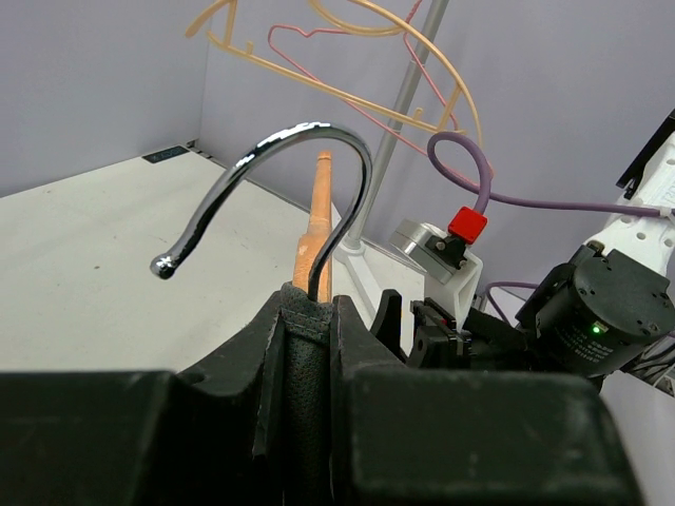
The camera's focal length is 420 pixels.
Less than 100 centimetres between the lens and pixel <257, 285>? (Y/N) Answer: Y
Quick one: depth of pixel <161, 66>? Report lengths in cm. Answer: I'd say 79.9 centimetres.
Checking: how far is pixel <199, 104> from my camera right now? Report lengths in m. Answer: Around 0.943 metres.
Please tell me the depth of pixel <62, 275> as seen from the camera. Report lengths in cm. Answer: Approximately 55.9 centimetres.
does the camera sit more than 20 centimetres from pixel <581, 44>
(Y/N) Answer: Y
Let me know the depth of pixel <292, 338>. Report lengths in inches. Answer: About 4.4 inches from the camera.
